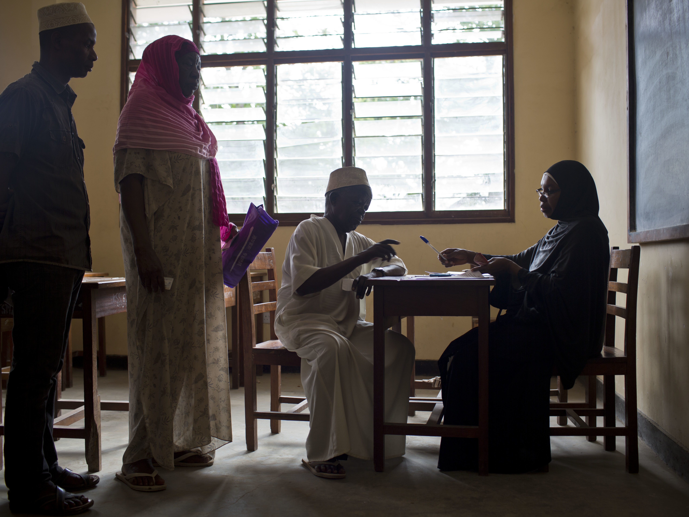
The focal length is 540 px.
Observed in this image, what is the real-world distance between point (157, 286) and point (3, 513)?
91 cm

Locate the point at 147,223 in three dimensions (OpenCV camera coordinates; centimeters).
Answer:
(-77, -14, 210)

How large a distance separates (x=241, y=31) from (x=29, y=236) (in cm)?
350

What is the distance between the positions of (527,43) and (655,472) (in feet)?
10.8

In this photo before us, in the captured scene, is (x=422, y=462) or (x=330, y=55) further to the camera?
(x=330, y=55)

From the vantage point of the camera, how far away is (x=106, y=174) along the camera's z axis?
4.75m

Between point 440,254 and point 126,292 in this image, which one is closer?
point 126,292

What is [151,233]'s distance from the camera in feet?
6.99

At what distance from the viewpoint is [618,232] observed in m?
3.12

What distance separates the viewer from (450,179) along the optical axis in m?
4.36

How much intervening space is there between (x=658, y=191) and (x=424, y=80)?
239 centimetres

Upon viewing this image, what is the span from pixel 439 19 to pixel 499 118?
38.5 inches

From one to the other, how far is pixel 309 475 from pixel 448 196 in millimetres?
2746

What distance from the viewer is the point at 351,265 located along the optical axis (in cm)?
233

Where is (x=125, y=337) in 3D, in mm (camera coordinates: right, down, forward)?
(-1910, 689, 4693)

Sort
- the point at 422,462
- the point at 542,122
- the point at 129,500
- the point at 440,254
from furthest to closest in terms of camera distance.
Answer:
the point at 542,122 → the point at 440,254 → the point at 422,462 → the point at 129,500

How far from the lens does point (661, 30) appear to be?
7.81 feet

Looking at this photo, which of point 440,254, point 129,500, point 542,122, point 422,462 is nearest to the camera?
point 129,500

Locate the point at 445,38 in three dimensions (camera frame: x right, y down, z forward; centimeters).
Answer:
(83, -181, 439)

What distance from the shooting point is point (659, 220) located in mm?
2421

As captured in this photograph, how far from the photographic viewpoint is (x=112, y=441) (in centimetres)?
268

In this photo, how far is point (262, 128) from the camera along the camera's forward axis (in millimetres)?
4611

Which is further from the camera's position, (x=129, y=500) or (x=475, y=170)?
(x=475, y=170)
